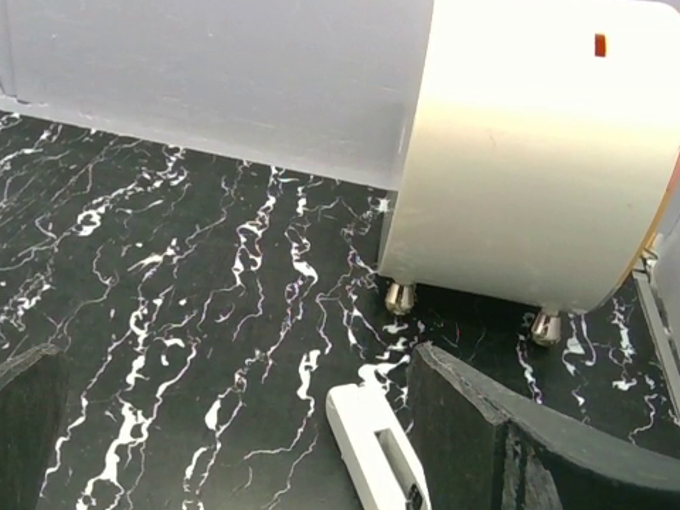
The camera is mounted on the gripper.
Work out how far the block seen at column 381, row 456 is from the camera's viewpoint. Use millimetres.
395 mm.

The spot at column 367, row 308 is further than the spot at column 170, row 344 by how much, in millimetres?
75 mm.

Quick one: the spot at column 354, row 459 or the spot at column 595, row 292, which is farther out from the camera?
The spot at column 595, row 292.

please estimate depth for the spot at column 91, row 46
Use millimetres.
699 mm.

In this picture, how far from the camera is the spot at column 292, row 432, in millimetres?
430 mm.

